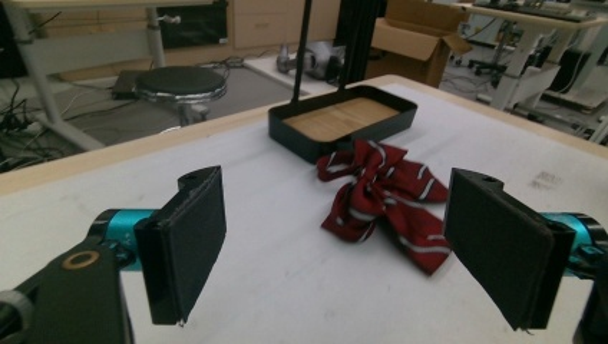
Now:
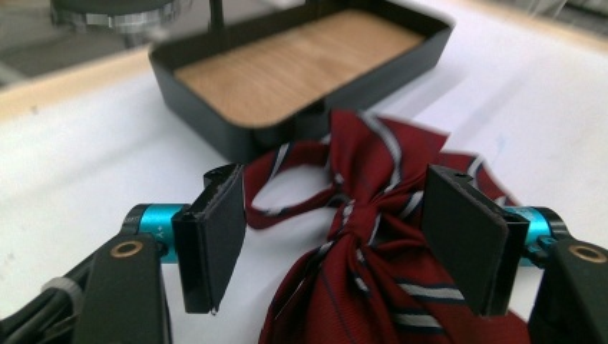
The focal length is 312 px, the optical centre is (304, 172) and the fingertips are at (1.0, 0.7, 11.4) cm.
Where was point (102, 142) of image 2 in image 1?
[242, 152]
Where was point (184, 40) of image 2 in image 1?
[281, 106]
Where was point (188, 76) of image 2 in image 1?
[287, 122]
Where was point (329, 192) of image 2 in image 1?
[355, 169]
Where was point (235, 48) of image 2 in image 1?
[301, 112]
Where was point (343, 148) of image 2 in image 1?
[360, 154]
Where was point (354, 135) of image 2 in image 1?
[365, 149]
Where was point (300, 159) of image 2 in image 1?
[340, 160]
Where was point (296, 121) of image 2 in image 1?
[337, 144]
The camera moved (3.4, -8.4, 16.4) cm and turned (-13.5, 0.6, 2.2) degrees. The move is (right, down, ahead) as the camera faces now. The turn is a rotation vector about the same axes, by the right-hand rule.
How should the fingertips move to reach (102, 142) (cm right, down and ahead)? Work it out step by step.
Same point in image 1: (242, 152)
Lens distortion: small
Corrected for the turn = (242, 152) rotated by (13.5, -0.6, -2.2) degrees = (234, 78)
Disparity in x = 234 − 102 = 132 px
Pixels from centre = 234 − 304 = -70 px
Depth = (focal length × move right − pixels from centre × move ahead) / disparity = (312 × 3.4 − (-70) × 16.4) / 132 = (1060.8 − (-1148)) / 132 = 2208.8 / 132 = 16.7 cm
Right of the camera = (x − centre x) × depth / focal length = (102 − 304) × 16.7 / 312 = -10.8 cm
Down from the camera = (y − centre y) × depth / focal length = (142 − 172) × 16.7 / 312 = -1.6 cm
From the fingertips = (right, down, depth) − fingertips = (-10.8, -1.6, 16.7) − (1.0, 0.7, 11.4) = (-11.8, -2.3, 5.3) cm
Between the fingers? no
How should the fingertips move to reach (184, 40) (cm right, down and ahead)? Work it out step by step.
Same point in image 1: (281, 106)
Lens distortion: small
Corrected for the turn = (281, 106) rotated by (13.5, -0.6, -2.2) degrees = (271, 25)
Disparity in x = 271 − 184 = 87 px
Pixels from centre = 271 − 304 = -33 px
Depth = (focal length × move right − pixels from centre × move ahead) / disparity = (312 × 3.4 − (-33) × 16.4) / 87 = (1060.8 − (-541.2)) / 87 = 1602 / 87 = 18.4 cm
Right of the camera = (x − centre x) × depth / focal length = (184 − 304) × 18.4 / 312 = -7.1 cm
Down from the camera = (y − centre y) × depth / focal length = (40 − 172) × 18.4 / 312 = -7.8 cm
From the fingertips = (right, down, depth) − fingertips = (-7.1, -7.8, 18.4) − (1.0, 0.7, 11.4) = (-8.1, -8.5, 7.0) cm
Between the fingers? no
